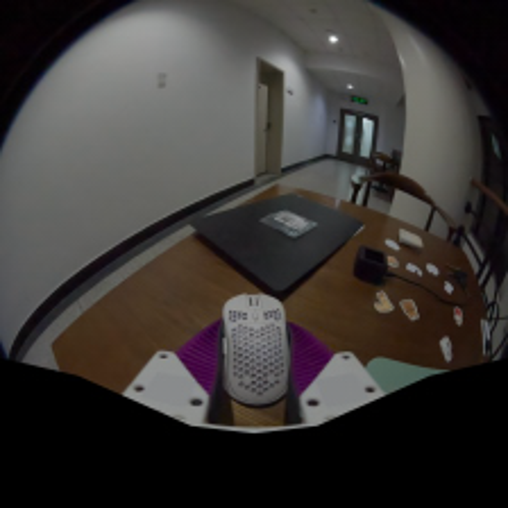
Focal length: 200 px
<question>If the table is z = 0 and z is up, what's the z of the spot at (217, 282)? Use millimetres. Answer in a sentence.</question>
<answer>It's 0 mm up.</answer>
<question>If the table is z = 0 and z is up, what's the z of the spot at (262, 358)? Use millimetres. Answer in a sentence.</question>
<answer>It's 61 mm up.</answer>
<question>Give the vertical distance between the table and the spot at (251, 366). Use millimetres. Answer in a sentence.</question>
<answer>It's 59 mm up.</answer>
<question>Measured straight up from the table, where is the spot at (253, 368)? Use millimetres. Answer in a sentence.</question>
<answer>It's 59 mm up.</answer>
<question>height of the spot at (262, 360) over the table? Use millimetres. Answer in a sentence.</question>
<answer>It's 61 mm up.</answer>
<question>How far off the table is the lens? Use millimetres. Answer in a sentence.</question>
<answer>It's 189 mm up.</answer>
